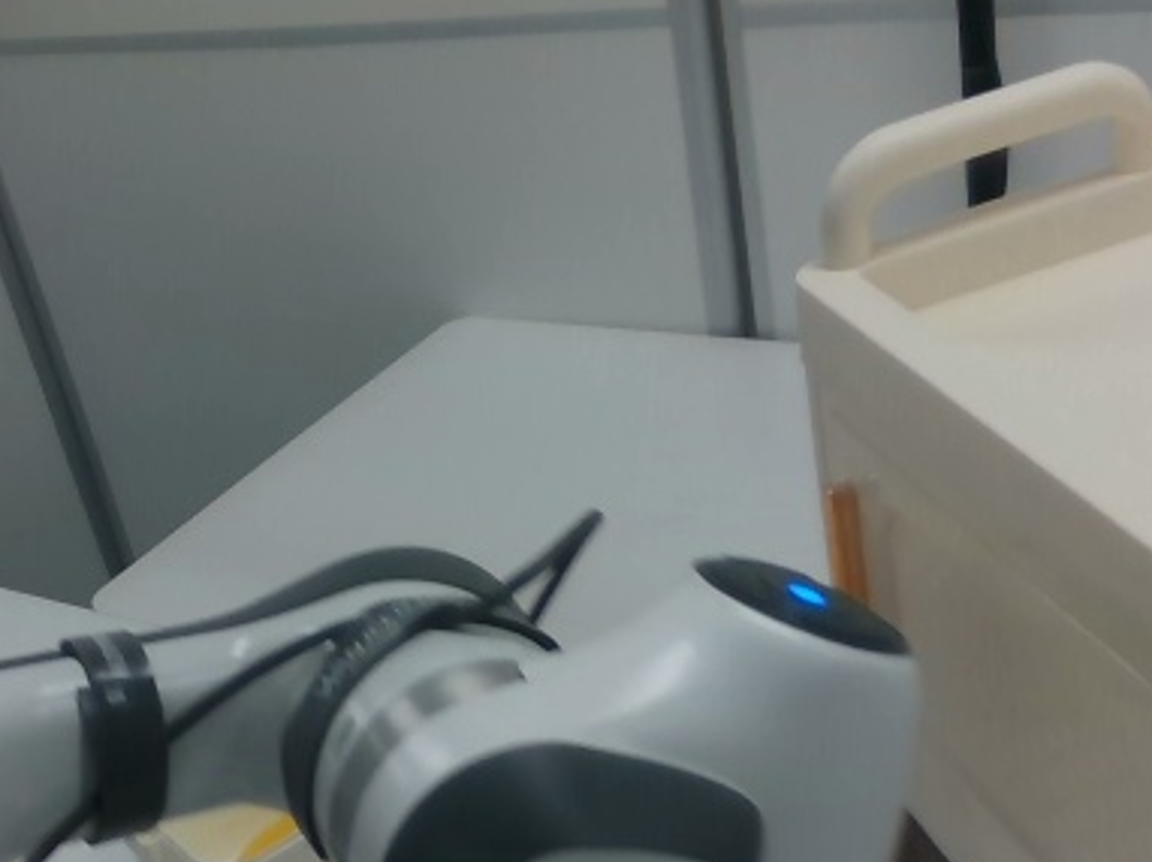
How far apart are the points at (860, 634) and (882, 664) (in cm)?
1.0
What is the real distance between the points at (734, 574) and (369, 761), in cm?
12.2
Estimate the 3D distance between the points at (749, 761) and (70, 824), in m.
0.21
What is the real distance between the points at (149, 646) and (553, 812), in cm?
15.8
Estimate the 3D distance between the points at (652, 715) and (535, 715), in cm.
3.3
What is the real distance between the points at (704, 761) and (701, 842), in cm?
2.4
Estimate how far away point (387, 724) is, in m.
0.53
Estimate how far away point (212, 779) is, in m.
0.59
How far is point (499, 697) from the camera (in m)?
0.52
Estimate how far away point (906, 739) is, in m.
0.54
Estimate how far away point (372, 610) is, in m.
0.58
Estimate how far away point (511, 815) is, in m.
0.49
